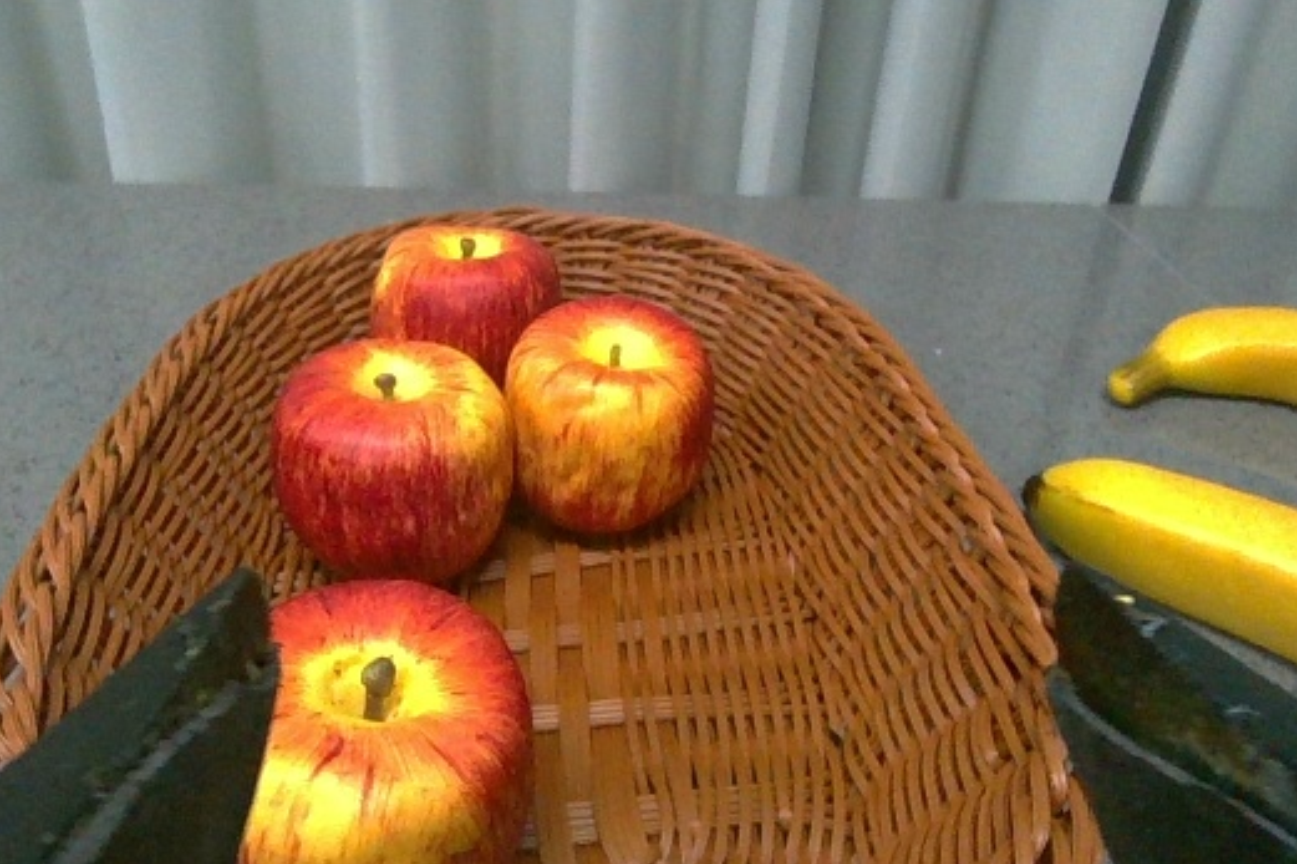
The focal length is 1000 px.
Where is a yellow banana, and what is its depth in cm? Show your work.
Pixel: (1280, 354)
Endpoints: (1228, 394), (1234, 307)
Span in pixels = √((1234 - 1228)² + (394 - 307)²) = 87 px
Physical span ≈ 3.9 cm
Depth = focal length · physical span / span in pixels = 1000 · 3.9 / 87 = 44.8 cm
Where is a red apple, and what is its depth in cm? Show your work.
Pixel: (611, 374)
Endpoints: (609, 297), (609, 531)
Span in pixels = 531 - 297 = 234 px
Physical span ≈ 7.5 cm
Depth = focal length · physical span / span in pixels = 1000 · 7.5 / 234 = 32.1 cm
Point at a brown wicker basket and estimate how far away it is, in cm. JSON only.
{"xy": [797, 748], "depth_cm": 25.1}
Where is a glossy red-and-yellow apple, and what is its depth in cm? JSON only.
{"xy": [394, 790], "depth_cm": 16.8}
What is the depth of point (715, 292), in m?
0.386
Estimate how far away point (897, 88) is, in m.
0.611
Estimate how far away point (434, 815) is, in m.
0.170
